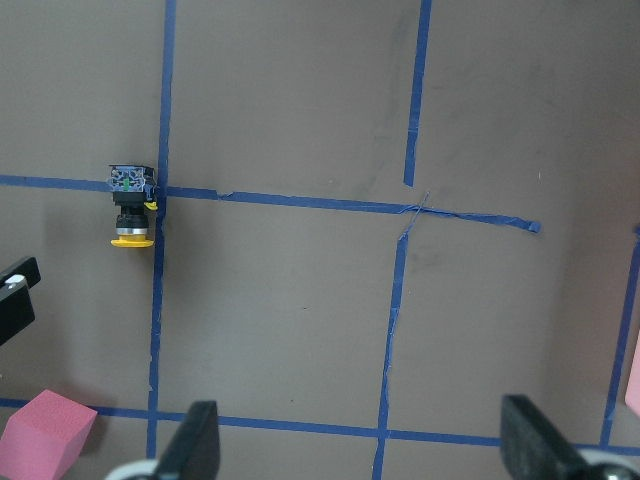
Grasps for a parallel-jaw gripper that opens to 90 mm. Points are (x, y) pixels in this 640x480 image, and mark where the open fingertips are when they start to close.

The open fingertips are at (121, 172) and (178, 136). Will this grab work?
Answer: No

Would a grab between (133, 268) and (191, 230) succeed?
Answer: No

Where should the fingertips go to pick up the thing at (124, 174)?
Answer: [[113, 205], [171, 205]]

